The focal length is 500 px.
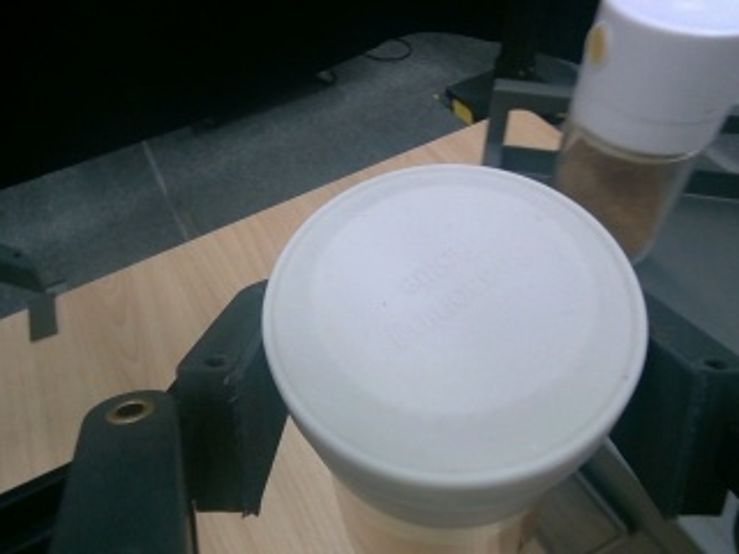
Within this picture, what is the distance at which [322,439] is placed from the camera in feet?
0.219

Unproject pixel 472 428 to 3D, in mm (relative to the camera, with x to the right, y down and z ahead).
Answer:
(14, 20, 66)

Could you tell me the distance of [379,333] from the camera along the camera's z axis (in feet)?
0.245

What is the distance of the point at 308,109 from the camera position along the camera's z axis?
165.4cm

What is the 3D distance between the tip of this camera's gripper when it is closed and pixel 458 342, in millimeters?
39

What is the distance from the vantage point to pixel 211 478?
7.6cm

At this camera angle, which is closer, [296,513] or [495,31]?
[296,513]

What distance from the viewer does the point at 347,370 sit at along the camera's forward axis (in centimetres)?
7.2

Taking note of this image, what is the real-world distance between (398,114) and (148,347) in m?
1.312

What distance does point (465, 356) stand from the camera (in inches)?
2.83

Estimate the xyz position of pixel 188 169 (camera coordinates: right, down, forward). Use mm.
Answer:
(-522, -311, 1482)

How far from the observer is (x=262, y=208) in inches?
53.55

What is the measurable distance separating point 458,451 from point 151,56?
4.652 feet

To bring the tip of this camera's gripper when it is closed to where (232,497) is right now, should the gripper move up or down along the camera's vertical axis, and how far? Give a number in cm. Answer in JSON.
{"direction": "down", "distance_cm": 2.7}

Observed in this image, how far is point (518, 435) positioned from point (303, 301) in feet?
0.121

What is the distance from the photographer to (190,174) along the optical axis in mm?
1466

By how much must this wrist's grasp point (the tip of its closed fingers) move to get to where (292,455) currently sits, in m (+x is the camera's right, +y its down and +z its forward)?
(-0.075, 0.135, 0.289)

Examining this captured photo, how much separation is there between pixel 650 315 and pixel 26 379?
52.3 cm

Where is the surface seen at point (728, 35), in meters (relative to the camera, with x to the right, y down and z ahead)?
(0.123, -0.083, 0.166)

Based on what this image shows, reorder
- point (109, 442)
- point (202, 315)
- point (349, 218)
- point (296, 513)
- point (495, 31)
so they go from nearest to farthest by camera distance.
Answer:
point (109, 442) < point (349, 218) < point (296, 513) < point (202, 315) < point (495, 31)

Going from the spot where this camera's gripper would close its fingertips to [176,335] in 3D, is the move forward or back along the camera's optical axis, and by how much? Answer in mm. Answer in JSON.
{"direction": "forward", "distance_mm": 370}

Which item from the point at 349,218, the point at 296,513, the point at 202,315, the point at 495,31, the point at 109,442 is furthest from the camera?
the point at 495,31

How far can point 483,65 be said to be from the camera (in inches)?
69.79

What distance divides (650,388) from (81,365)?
497 millimetres

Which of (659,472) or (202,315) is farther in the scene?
(202,315)

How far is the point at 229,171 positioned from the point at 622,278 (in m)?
1.488
